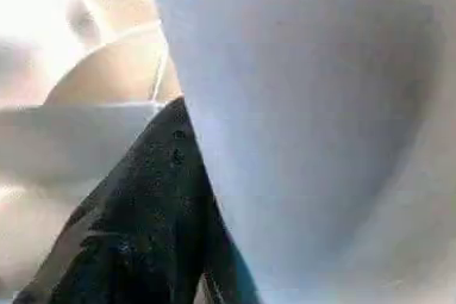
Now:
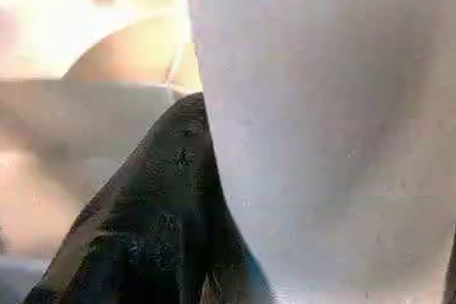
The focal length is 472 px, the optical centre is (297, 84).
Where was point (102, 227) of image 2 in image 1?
on the gripper
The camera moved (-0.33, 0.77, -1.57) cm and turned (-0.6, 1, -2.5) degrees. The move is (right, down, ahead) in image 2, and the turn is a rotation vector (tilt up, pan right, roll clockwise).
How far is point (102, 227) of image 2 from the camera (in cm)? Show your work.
Same point in image 1: it moves with the camera, so can't triangulate
Depth ≈ 6.0 cm
